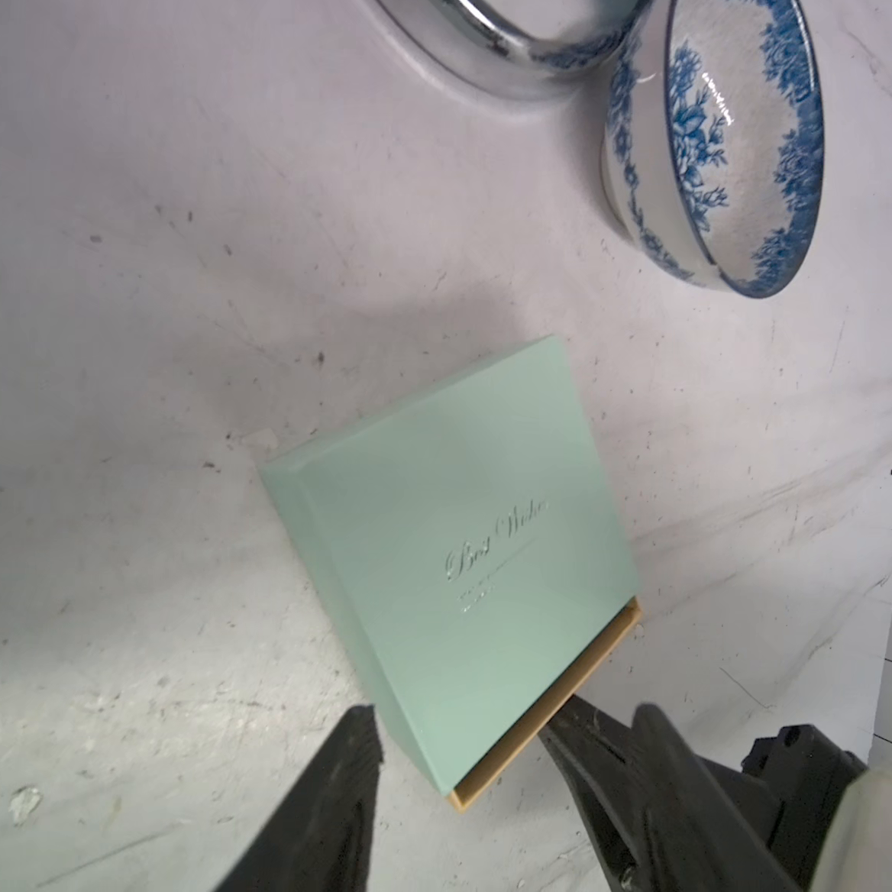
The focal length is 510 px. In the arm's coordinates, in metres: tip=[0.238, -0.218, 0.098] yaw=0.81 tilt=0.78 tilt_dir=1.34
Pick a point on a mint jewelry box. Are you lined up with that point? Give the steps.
Mint jewelry box: pixel (447, 515)
Going straight down, the gripper lands at: (375, 640)
Error right in the picture ≈ 0.023 m
Error up in the picture ≈ 0.025 m
Picture right, in the arm's axes = (cos(yaw), sin(yaw)) = (cos(0.81), sin(0.81)) = (0.689, 0.724)
Picture up, in the arm's axes = (-sin(yaw), cos(yaw)) = (-0.724, 0.689)
Move = error right × picture right + error up × picture up = 0.023 × (0.689, 0.724) + 0.025 × (-0.724, 0.689) = (-0.002, 0.034) m
Target = tip + move = (0.238, -0.218) + (-0.002, 0.034) = (0.236, -0.184) m
Distance to move = √((-0.002)² + 0.034²) = 0.034 m
Lined up (within 0.02 m)? 0.034 ≥ 0.02, so no
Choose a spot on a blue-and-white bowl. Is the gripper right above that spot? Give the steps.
Blue-and-white bowl: pixel (712, 139)
Going straight down, the gripper lands at: (375, 640)
Error right in the picture ≈ 0.181 m
Error up in the picture ≈ 0.159 m
Picture right, in the arm's axes = (cos(yaw), sin(yaw)) = (cos(0.81), sin(0.81)) = (0.689, 0.724)
Picture up, in the arm's axes = (-sin(yaw), cos(yaw)) = (-0.724, 0.689)
Move = error right × picture right + error up × picture up = 0.181 × (0.689, 0.724) + 0.159 × (-0.724, 0.689) = (0.010, 0.241) m
Target = tip + move = (0.238, -0.218) + (0.010, 0.241) = (0.248, 0.023) m
Distance to move = √(0.010² + 0.241²) = 0.241 m
Lined up (within 0.02 m)? 0.241 ≥ 0.02, so no
